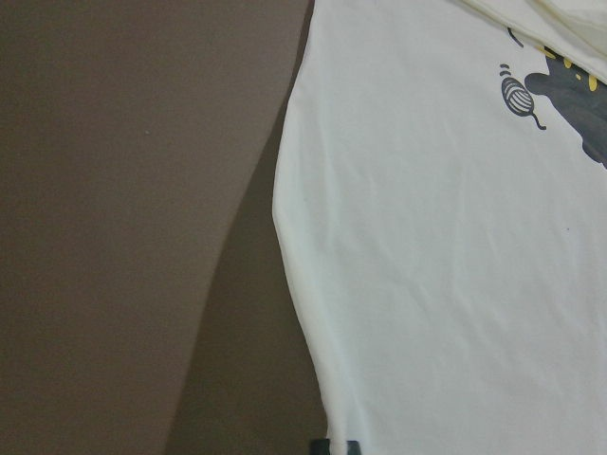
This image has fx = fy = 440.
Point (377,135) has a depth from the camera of 25.7 cm.
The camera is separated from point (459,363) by 24.5 cm.
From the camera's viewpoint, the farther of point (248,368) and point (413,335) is point (413,335).
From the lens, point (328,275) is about 22.5 cm away.
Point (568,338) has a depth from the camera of 28.2 cm.
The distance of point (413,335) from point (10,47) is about 23.5 cm.
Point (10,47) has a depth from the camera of 18.9 cm.
